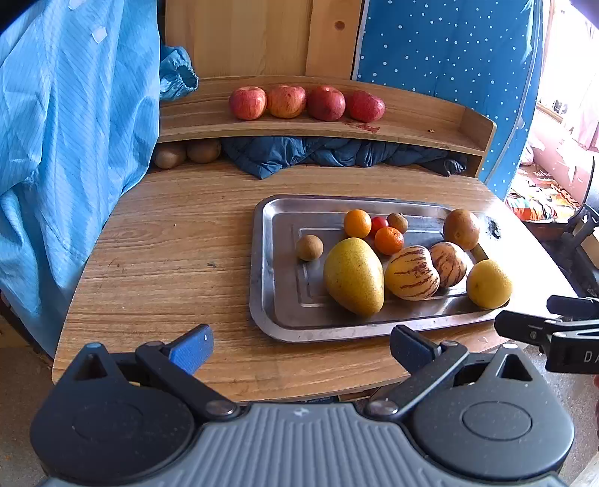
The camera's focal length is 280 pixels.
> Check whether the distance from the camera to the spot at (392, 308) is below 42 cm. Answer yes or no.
yes
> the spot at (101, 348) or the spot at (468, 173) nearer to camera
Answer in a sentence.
Comparing the spot at (101, 348) with the spot at (468, 173), the nearer to the camera is the spot at (101, 348).
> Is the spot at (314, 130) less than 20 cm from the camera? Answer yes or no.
no
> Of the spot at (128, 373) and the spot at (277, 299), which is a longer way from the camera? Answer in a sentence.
Seen from the camera, of the spot at (128, 373) and the spot at (277, 299) the further one is the spot at (277, 299).
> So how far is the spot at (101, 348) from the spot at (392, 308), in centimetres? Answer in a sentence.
A string stretched from the spot at (101, 348) to the spot at (392, 308) would measure 24.2 cm.
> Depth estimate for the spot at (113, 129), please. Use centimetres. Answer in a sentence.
The camera is separated from the spot at (113, 129) by 29.3 cm.
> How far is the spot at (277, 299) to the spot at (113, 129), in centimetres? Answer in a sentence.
The distance of the spot at (277, 299) from the spot at (113, 129) is about 32.9 cm.
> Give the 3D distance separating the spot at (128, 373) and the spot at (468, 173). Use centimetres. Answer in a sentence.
The estimated distance from the spot at (468, 173) to the spot at (128, 373) is 65.2 cm.
